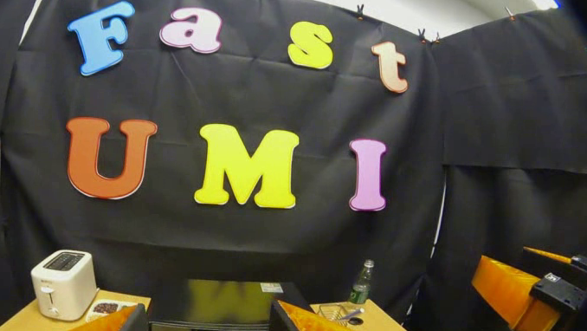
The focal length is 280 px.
Out of the black electric oven located at [215, 329] and the green bottle located at [358, 282], which one is the farther away?
=> green bottle
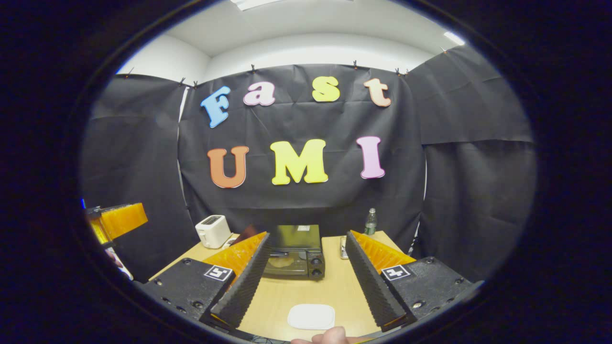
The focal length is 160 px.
Out of the oven located at [295, 255] and pixel [260, 105], which one is the farther away?
=> pixel [260, 105]
